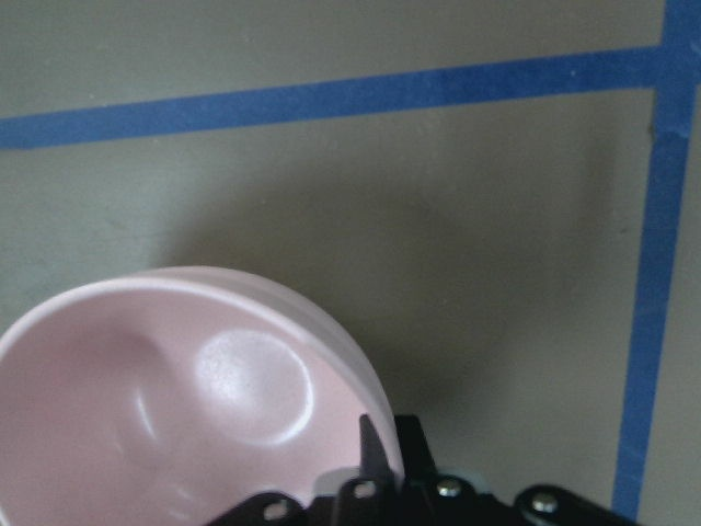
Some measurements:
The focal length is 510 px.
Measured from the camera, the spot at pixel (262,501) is 106mm away.
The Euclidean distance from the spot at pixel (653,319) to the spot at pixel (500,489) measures 84mm.
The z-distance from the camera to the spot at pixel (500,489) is 191mm.
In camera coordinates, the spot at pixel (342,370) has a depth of 136mm.
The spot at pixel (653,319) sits 157mm from the camera.
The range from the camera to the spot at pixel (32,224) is 171mm.
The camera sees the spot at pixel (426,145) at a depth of 145mm.
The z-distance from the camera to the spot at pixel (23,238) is 173mm.
